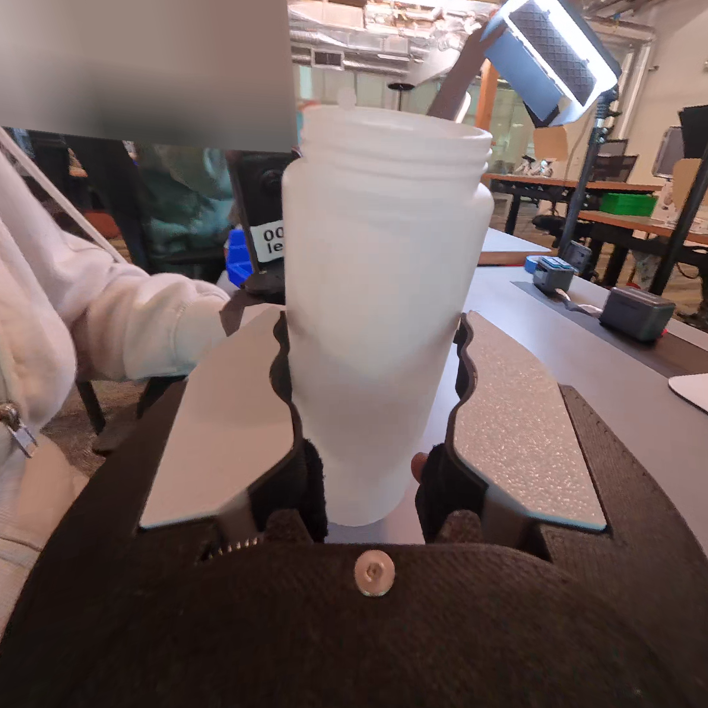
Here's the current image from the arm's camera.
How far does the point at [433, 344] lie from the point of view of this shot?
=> 128 mm
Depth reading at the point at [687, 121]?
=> 1332 mm
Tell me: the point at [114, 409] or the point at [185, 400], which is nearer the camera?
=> The point at [185, 400]
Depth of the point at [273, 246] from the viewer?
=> 249 mm
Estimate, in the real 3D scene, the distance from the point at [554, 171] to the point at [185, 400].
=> 3514 mm
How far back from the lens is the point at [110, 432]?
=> 437 mm
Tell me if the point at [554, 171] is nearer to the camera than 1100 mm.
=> No
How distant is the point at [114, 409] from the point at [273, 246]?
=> 1501 mm
